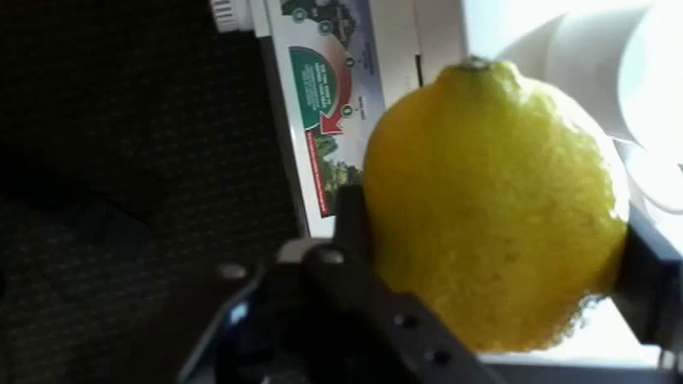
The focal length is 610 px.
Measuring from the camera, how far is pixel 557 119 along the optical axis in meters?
0.137

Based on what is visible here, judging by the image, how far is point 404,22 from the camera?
52.7cm

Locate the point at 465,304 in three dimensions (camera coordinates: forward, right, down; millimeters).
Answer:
(137, 28, 25)

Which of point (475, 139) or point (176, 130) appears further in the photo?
point (176, 130)

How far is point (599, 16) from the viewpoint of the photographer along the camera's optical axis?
344 millimetres

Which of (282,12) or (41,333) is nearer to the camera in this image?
(282,12)

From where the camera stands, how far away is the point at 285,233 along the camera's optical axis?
3.940 ft

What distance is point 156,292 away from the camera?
1.181m

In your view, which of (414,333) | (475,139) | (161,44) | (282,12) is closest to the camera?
(414,333)

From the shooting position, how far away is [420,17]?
507 millimetres

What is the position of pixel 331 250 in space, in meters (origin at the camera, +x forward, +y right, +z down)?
(0.126, -0.002, 0.012)

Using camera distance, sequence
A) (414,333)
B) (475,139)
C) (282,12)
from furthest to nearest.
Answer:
(282,12), (475,139), (414,333)

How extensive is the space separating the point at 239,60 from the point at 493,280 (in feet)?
3.331

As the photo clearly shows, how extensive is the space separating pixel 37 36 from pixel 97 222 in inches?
13.11

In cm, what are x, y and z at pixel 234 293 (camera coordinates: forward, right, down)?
(11.0, -1.9, 1.8)

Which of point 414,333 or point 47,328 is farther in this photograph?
point 47,328

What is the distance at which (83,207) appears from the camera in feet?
3.656

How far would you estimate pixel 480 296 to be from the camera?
13.6 cm

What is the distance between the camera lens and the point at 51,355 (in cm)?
117.3

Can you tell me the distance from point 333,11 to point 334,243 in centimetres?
42.2

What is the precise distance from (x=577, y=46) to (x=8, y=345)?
1.145 m

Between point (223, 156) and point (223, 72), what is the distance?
15.4 centimetres

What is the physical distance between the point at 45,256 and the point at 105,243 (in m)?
0.100
